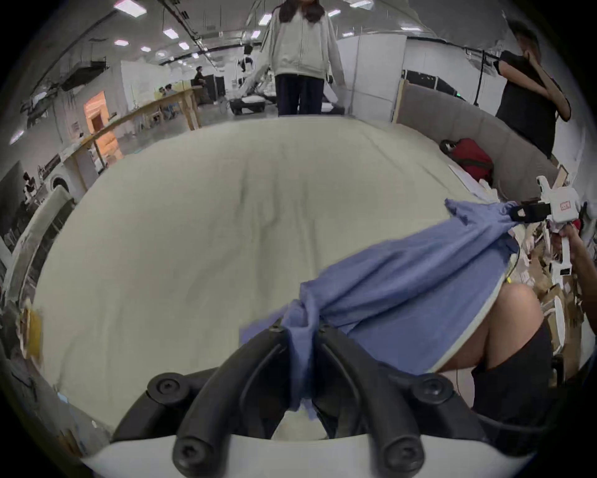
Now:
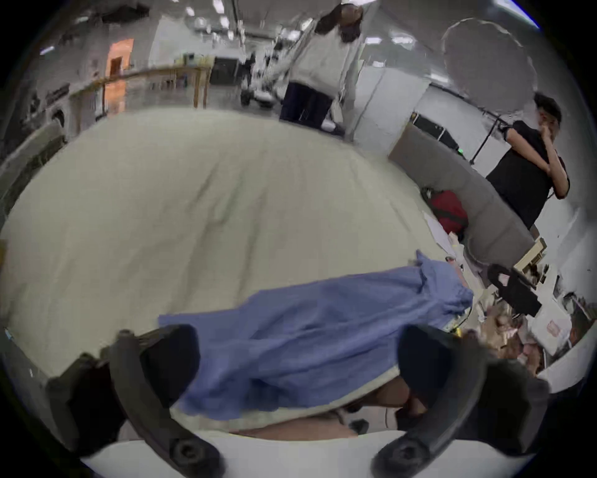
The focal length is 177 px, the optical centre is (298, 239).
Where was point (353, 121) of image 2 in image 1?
[347, 97]
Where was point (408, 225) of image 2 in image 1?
[441, 181]
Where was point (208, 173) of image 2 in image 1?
[240, 180]
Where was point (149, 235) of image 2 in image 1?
[202, 255]
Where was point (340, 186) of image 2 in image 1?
[368, 160]
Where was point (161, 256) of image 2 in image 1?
[223, 271]
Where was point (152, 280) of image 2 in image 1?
[221, 298]
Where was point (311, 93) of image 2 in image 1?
[300, 80]
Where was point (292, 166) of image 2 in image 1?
[317, 152]
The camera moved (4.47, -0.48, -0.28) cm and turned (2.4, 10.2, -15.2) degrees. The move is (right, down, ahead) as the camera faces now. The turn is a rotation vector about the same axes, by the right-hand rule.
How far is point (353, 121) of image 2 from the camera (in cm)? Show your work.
In image 1: (347, 97)
Lens distortion: too large to triangulate
Depth ≈ 290.4 cm
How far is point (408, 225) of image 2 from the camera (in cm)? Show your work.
In image 1: (441, 181)
Lens distortion: too large to triangulate
Depth ≈ 52.7 cm
